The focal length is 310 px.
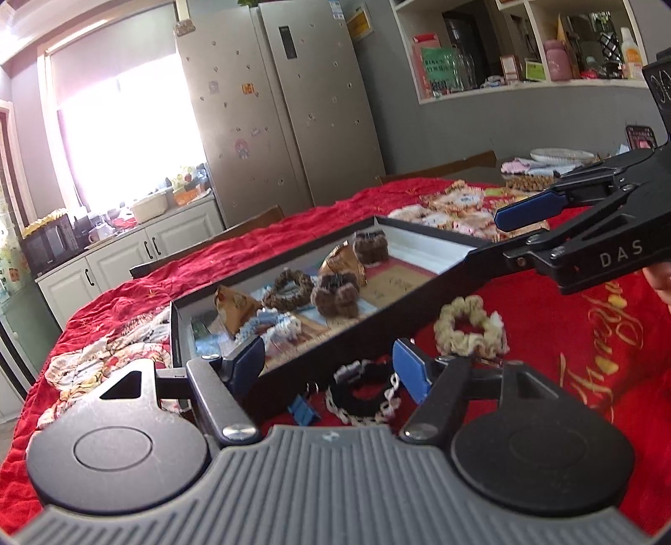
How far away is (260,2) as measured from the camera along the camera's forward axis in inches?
49.09

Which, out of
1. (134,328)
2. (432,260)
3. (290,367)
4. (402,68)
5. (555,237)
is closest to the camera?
(555,237)

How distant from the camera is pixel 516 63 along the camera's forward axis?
85.3cm

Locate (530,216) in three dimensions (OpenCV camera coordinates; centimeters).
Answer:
(14.4, -3.6, 19.2)

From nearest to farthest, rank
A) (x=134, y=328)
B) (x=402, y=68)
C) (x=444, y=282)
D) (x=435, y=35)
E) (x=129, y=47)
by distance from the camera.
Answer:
(x=444, y=282) < (x=134, y=328) < (x=435, y=35) < (x=402, y=68) < (x=129, y=47)

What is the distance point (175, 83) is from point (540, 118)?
7.319ft

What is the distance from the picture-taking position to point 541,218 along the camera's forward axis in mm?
187

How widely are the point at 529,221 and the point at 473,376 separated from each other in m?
0.162

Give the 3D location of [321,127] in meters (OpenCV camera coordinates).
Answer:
(-0.054, -0.719, 1.500)

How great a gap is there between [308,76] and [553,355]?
5.315 ft

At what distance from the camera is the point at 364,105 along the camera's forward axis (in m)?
1.556

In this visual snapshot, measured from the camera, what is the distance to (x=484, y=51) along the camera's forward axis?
214.6 centimetres

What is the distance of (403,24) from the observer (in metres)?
1.150

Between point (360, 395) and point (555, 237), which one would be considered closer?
point (555, 237)

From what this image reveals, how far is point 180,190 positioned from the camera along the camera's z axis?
1782 mm

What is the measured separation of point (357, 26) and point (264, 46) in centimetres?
58.2

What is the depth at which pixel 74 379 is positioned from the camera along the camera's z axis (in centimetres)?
29.7

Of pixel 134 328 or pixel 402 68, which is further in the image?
pixel 402 68

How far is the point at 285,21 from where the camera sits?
1.245 m

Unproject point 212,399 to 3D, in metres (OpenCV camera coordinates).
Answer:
(-0.032, 0.036, 0.075)

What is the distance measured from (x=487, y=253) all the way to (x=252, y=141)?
53.66 inches

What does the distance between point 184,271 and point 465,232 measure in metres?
0.517

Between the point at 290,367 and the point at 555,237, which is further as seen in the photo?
the point at 290,367
